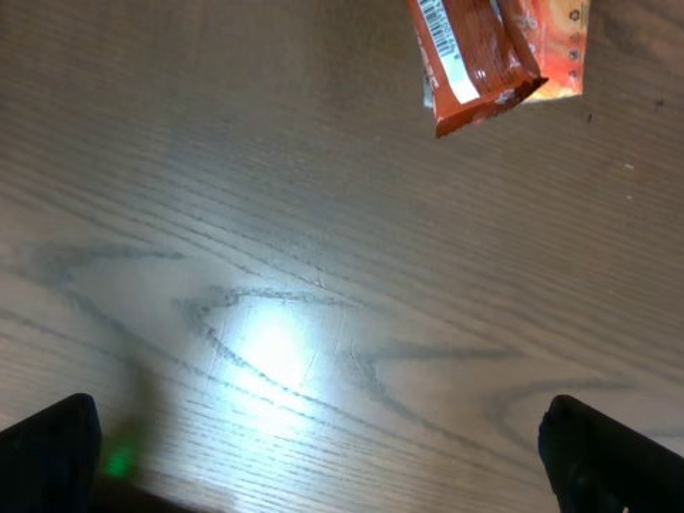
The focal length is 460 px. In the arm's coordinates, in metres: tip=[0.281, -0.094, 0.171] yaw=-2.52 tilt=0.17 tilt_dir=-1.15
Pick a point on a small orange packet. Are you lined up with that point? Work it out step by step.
Small orange packet: at (483, 77)
Going straight down, the gripper lands at: (305, 225)
Error right in the image ≈ 0.076 m
Error up in the image ≈ 0.078 m
Image right, in the arm's axes = (cos(yaw), sin(yaw)) = (cos(-2.52), sin(-2.52)) = (-0.813, -0.582)
Image up, in the arm's axes = (-sin(yaw), cos(yaw)) = (0.582, -0.813)
Move = error right × image right + error up × image up = 0.076 × (-0.813, -0.582) + 0.078 × (0.582, -0.813) = (-0.016, -0.108) m
Goal = tip + move = (0.281, -0.094) + (-0.016, -0.108) = (0.265, -0.202) m
Distance to move = √((-0.016)² + (-0.108)²) = 0.109 m
Lined up (within 0.02 m)? 0.109 ≥ 0.02, so no
